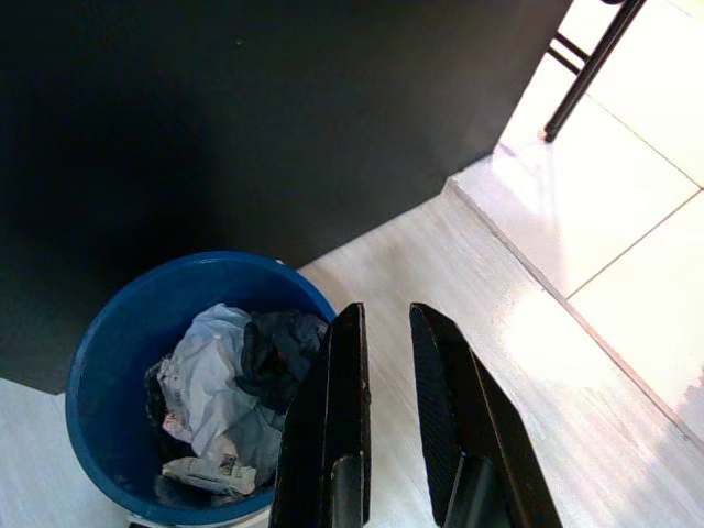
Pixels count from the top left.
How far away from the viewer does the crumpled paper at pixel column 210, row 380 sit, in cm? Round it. Its depth is about 54 cm.
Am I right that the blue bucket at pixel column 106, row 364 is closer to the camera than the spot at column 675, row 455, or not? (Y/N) Y
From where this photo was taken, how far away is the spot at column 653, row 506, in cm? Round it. Looks like 67 cm.
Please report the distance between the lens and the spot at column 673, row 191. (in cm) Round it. I'd estimate 96 cm.
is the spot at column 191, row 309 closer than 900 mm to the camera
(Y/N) Y
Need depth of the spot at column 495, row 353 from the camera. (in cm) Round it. It's 75 cm away.
